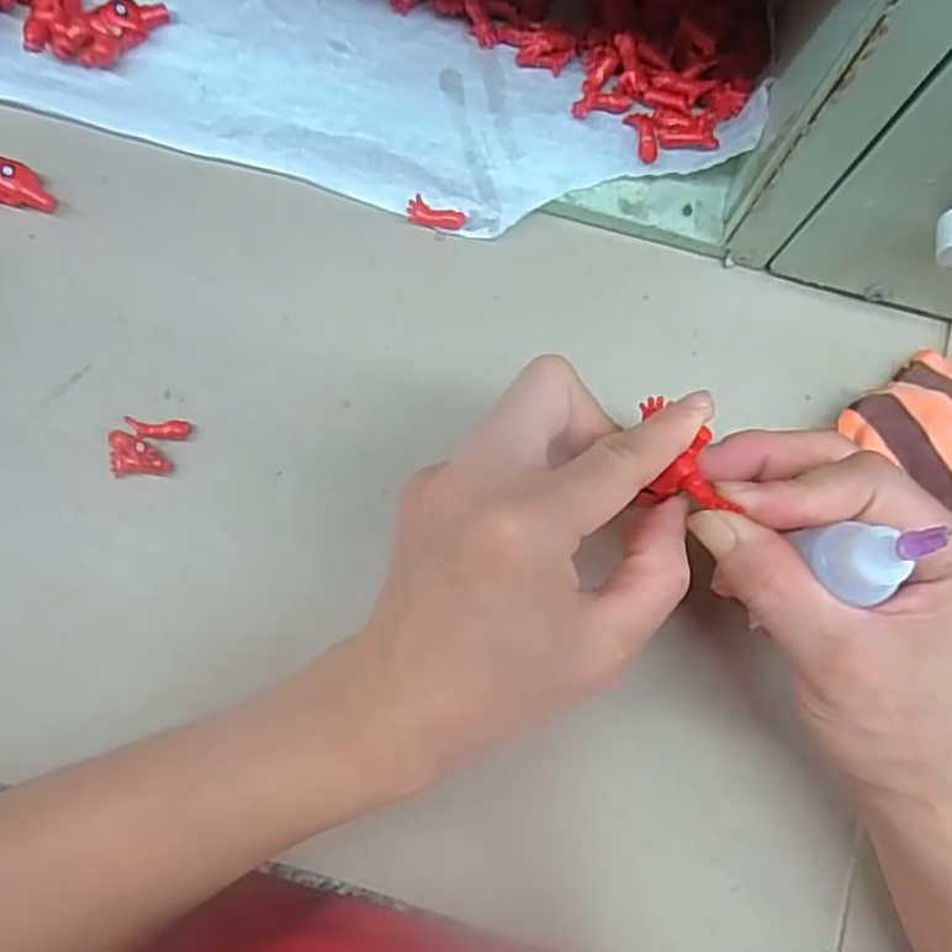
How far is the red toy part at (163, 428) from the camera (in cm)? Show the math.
Edges: (126, 424), (193, 428)
Real size ≈ 2.5 cm
Size in pixels = √((193 − 126)² + (428 − 424)²) = 67 px
Focal length ≈ 790 px
Distance from the camera = focal length × real size / size in pixels = 790 × 2.5 / 67 = 29.5 cm
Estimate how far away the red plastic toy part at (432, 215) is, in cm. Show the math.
Edges: (407, 205), (462, 227)
Real size ≈ 2.4 cm
Size in pixels = √((462 − 407)² + (227 − 205)²) = 59 px
Distance from the camera = focal length × real size / size in pixels = 790 × 2.4 / 59 = 32.1 cm
